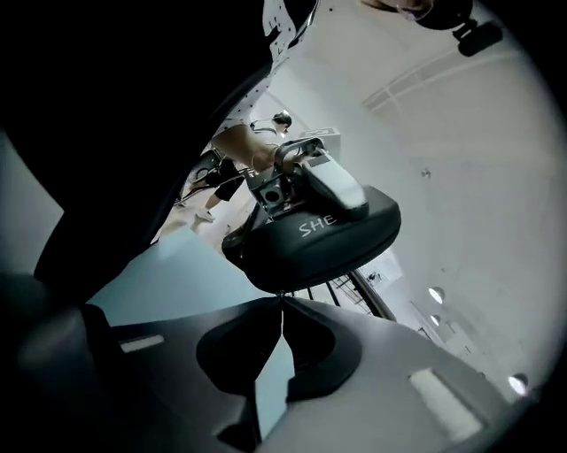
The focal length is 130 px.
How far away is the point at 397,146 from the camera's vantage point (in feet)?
6.701

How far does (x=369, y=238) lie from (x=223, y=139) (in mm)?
276

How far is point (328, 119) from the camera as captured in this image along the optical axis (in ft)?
7.124

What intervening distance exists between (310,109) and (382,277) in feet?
20.352

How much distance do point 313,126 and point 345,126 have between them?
2.154ft

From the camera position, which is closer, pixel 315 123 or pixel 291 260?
pixel 291 260

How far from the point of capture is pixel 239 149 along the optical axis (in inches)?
8.39

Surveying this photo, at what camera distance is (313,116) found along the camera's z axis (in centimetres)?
219.4

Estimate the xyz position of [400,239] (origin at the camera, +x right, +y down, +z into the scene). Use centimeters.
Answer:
(334.2, 26.6, 308.9)

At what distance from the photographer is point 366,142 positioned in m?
2.230

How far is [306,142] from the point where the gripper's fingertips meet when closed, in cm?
17.4

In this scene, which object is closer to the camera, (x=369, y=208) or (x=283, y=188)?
(x=369, y=208)

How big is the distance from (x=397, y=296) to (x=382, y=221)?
6.710 m

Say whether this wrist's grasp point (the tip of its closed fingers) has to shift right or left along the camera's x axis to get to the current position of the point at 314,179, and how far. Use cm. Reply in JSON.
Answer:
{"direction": "right", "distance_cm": 3.4}

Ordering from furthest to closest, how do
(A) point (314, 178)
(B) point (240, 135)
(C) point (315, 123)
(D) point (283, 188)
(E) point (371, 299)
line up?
1. (C) point (315, 123)
2. (E) point (371, 299)
3. (B) point (240, 135)
4. (D) point (283, 188)
5. (A) point (314, 178)

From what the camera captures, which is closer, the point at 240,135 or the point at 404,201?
the point at 240,135

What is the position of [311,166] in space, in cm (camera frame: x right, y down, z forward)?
(2.6, -6.0, 11.7)

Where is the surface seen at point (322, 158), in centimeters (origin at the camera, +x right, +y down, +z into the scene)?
(3.8, -7.1, 12.1)

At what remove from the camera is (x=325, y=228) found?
90mm

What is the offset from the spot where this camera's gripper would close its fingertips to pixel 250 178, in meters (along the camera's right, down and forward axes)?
(-0.041, -0.127, 0.075)

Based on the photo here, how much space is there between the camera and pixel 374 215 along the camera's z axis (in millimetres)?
90

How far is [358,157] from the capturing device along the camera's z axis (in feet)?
8.024

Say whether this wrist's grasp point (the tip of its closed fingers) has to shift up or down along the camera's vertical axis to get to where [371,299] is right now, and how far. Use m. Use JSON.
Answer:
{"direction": "down", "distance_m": 0.343}

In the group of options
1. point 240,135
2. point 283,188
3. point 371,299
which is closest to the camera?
point 283,188

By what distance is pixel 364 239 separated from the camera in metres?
0.088

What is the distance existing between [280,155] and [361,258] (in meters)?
0.153

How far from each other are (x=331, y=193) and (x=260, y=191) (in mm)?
105
